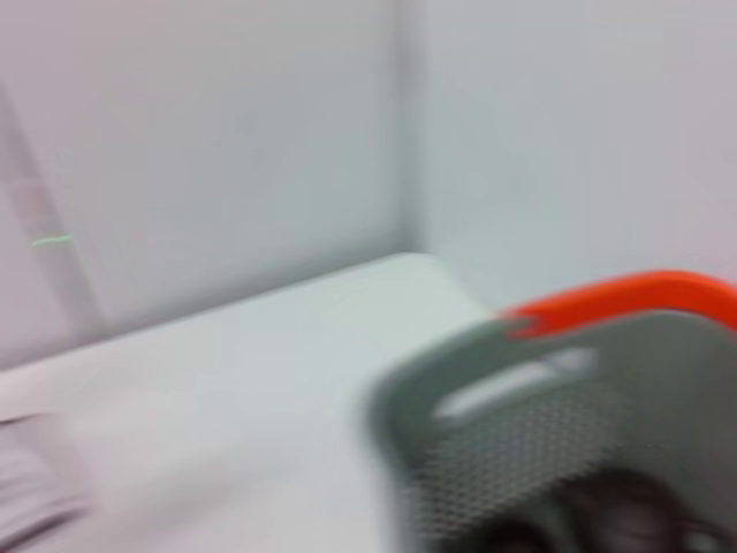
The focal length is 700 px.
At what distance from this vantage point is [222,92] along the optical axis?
0.598m

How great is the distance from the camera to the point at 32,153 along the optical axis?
22.09 inches

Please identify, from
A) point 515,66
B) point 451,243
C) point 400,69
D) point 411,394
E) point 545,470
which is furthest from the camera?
point 451,243

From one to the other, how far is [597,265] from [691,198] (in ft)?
0.385

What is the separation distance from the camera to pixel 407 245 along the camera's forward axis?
79.6cm

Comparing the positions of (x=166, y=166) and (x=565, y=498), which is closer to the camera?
(x=565, y=498)

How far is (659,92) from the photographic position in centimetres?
46.9

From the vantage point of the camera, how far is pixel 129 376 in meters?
0.640

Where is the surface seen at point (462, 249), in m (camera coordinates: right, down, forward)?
(0.092, -0.032, 0.747)

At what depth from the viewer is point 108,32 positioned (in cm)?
53.2

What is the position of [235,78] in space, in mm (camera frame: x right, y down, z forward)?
(-119, -170, 595)

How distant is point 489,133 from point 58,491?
0.468 metres

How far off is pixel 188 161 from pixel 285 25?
145 mm

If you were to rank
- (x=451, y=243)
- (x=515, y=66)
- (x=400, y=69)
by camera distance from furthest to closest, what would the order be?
1. (x=451, y=243)
2. (x=400, y=69)
3. (x=515, y=66)

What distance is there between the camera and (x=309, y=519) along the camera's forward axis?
51.6 centimetres

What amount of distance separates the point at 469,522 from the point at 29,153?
437mm

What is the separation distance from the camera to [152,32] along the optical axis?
0.545 m

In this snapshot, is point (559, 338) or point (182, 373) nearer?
point (559, 338)

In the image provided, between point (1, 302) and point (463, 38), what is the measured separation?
0.470m

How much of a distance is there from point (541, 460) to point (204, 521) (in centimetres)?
24.9

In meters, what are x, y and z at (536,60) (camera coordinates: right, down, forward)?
(0.125, -0.170, 0.547)

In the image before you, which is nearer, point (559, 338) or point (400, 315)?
point (559, 338)

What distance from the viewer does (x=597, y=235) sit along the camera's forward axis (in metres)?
0.570
